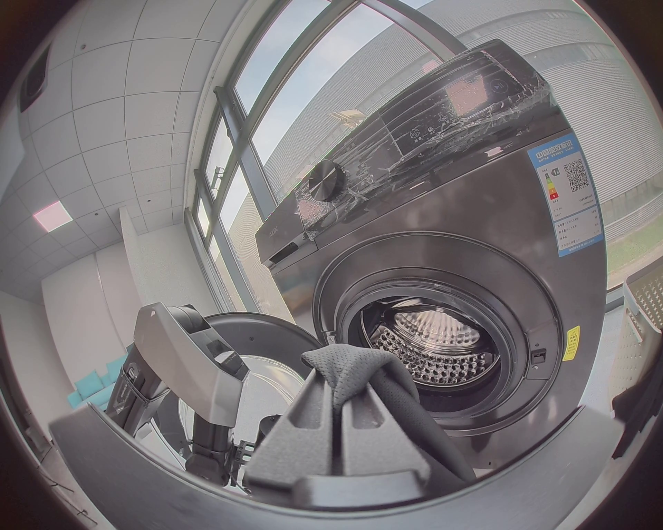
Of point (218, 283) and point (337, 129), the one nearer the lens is point (337, 129).
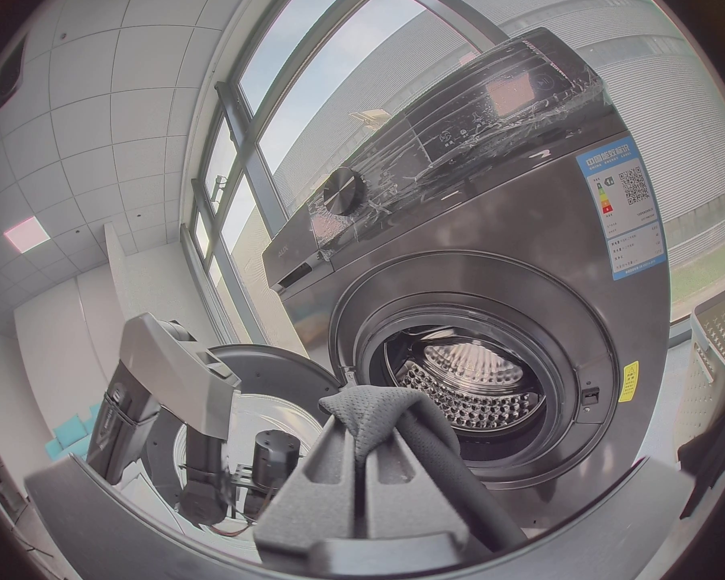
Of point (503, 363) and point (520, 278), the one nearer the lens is point (520, 278).
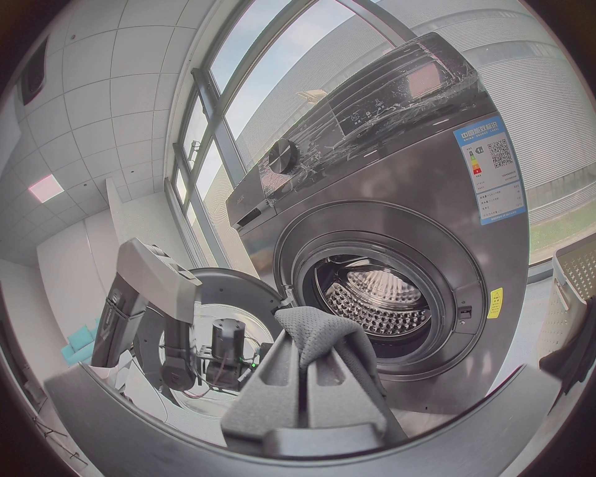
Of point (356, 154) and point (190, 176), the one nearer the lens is point (356, 154).
